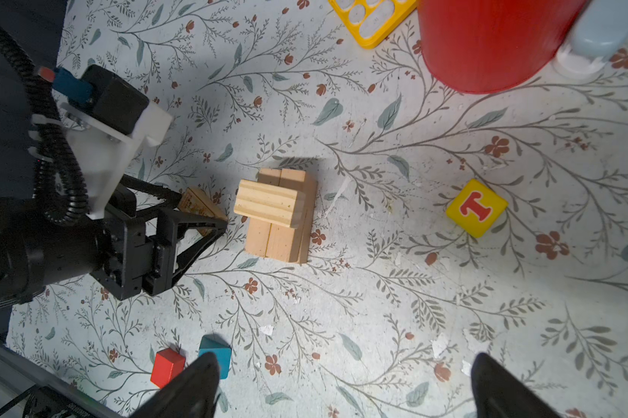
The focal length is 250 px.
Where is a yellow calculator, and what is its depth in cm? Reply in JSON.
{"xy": [370, 17], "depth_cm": 22.9}
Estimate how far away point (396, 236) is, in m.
0.215
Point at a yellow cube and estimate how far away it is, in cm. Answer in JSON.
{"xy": [478, 205], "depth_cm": 17.7}
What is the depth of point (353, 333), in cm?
21.9
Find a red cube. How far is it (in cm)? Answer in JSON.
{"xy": [167, 360], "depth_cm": 27.4}
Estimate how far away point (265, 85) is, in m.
0.279
